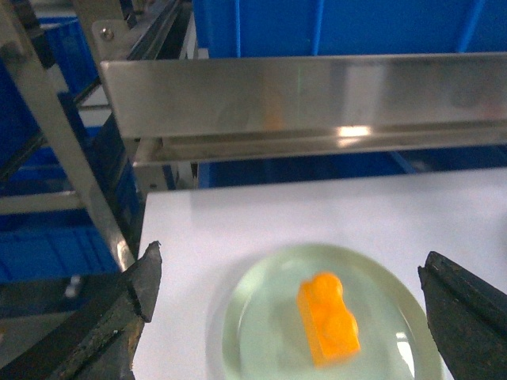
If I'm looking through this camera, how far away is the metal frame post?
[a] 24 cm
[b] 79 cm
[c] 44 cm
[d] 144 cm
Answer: [c]
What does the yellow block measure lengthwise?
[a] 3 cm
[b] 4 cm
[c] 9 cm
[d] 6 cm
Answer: [d]
